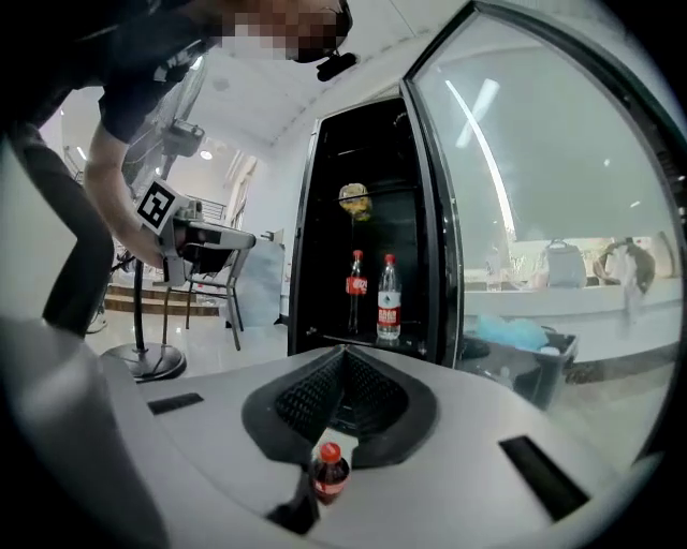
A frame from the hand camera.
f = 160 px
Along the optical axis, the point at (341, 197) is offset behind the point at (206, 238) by 33.2 centimeters.
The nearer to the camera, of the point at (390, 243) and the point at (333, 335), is the point at (333, 335).
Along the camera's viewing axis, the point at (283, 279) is 165.3 centimeters out.
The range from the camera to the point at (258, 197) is 277.0 centimeters.
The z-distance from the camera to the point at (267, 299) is 149.9 centimeters.
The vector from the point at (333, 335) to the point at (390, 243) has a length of 42.1 centimeters.
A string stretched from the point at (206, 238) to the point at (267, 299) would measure 146.2 centimeters.
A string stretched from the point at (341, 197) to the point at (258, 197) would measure 301.8 centimeters.
